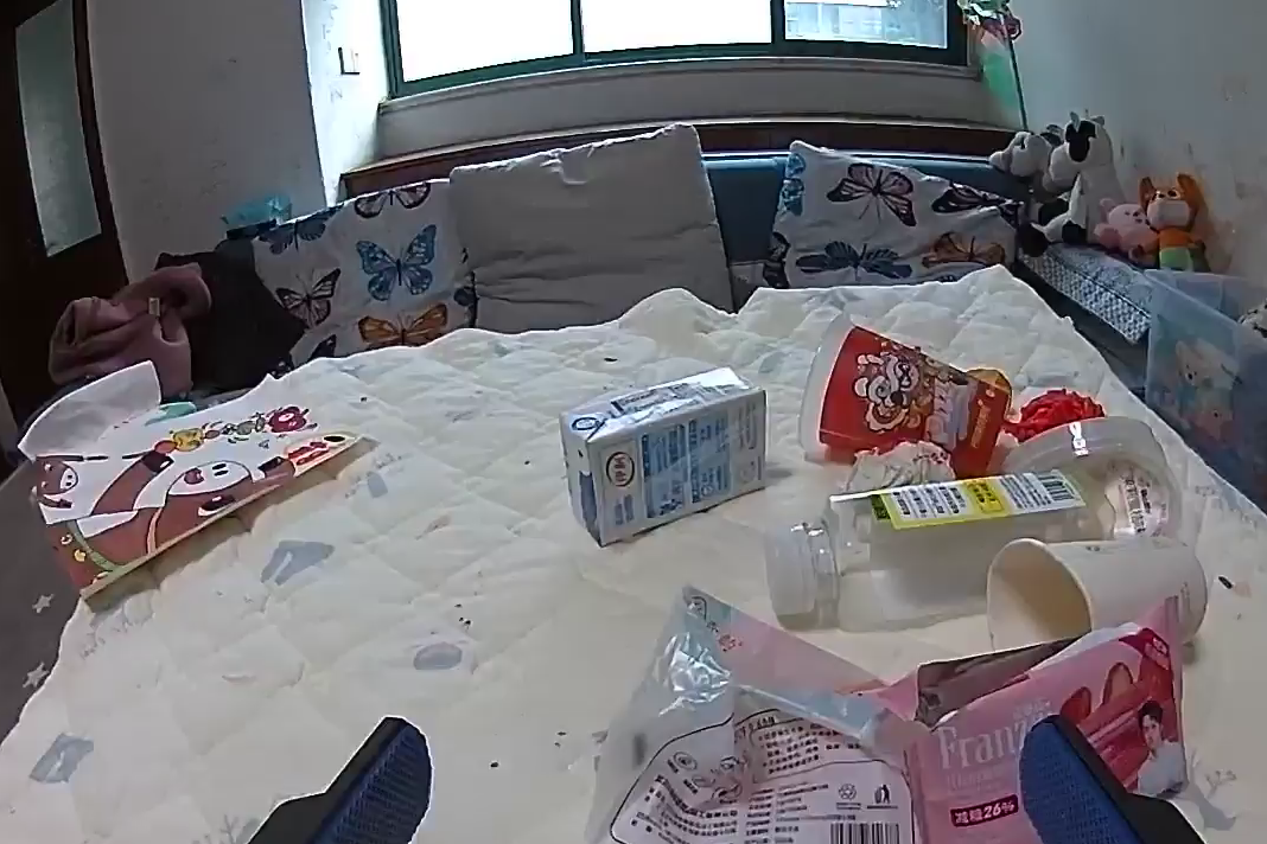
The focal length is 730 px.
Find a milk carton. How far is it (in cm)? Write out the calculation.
Position in the image: (662, 454)
Opposite edges: (567, 481), (767, 431)
Apparent size = sqrt((767 - 567)^2 + (481 - 431)^2) = 206 px
Actual size ≈ 11.3 cm
Distance = focal length * actual size / apparent size = 730 * 11.3 / 206 = 40.0 cm
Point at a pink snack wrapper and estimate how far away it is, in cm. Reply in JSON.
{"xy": [987, 779], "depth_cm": 20.8}
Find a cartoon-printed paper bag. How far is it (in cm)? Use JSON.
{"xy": [188, 484], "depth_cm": 44.5}
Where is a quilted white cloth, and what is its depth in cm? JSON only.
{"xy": [437, 567], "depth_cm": 38.3}
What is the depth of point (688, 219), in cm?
157.2
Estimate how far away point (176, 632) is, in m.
0.33
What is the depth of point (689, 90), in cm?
208.8
